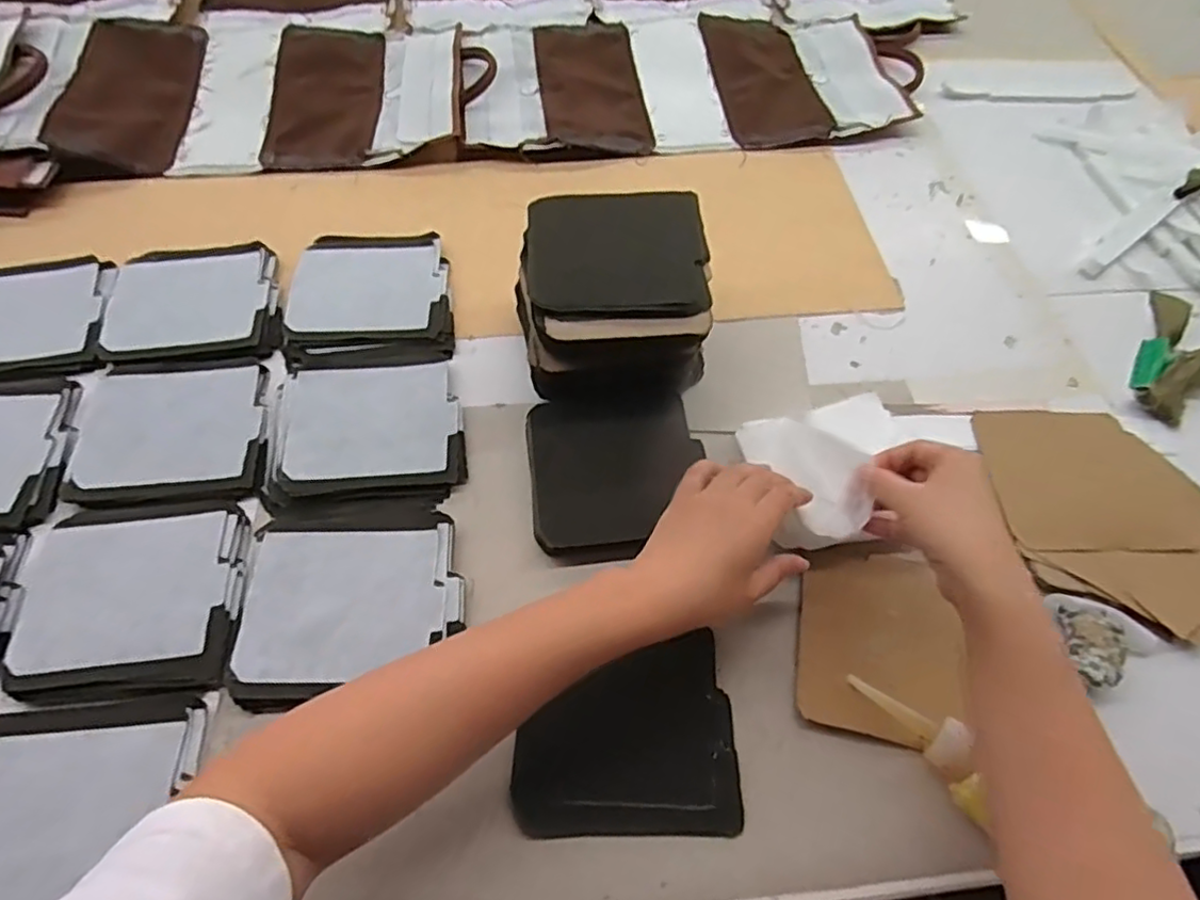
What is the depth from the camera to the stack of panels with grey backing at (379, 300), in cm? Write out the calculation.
Edges: (283, 310), (452, 310)
Physical size parallel to the image plane ≈ 15.7 cm
Apparent size = 452 - 283 = 169 px
Focal length ≈ 670 px
Distance from the camera = focal length × physical size / apparent size = 670 × 15.7 / 169 = 62.2 cm
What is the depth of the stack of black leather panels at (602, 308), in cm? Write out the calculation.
Edges: (612, 194), (612, 393)
Physical size parallel to the image plane ≈ 16.5 cm
Apparent size = 393 - 194 = 199 px
Distance from the camera = focal length × physical size / apparent size = 670 × 16.5 / 199 = 55.6 cm
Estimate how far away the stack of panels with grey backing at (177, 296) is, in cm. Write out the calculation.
Edges: (105, 307), (277, 297)
Physical size parallel to the image plane ≈ 15.7 cm
Apparent size = √((277 - 105)² + (307 - 297)²) = 172 px
Distance from the camera = focal length × physical size / apparent size = 670 × 15.7 / 172 = 61.2 cm
